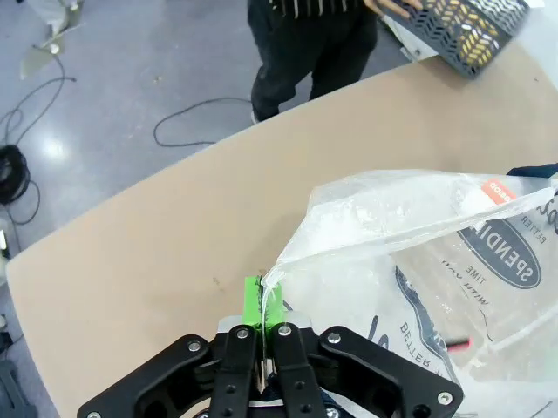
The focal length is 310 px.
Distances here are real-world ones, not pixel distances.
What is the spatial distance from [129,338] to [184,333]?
7.6cm

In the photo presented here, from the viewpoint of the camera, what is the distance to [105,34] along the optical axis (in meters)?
1.571

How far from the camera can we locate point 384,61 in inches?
65.31

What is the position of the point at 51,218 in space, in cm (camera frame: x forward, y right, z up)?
(129.9, -119.6, 3.4)

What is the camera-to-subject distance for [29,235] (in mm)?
1273

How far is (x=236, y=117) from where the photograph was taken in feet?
4.730

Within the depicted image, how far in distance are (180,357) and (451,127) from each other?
519 millimetres

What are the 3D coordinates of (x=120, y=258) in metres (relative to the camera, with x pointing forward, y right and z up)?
(0.377, -0.218, -0.044)

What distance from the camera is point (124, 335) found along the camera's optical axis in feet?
1.151

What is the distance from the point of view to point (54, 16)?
137.6 centimetres

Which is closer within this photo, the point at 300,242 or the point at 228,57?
the point at 300,242

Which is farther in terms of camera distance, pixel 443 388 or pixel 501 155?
pixel 501 155

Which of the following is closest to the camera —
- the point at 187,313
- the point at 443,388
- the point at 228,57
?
the point at 443,388

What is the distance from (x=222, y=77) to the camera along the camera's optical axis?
4.930 ft

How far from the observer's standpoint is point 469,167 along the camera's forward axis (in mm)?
438

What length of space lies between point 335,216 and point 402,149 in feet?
1.077

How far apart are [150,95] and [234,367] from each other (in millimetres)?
1703
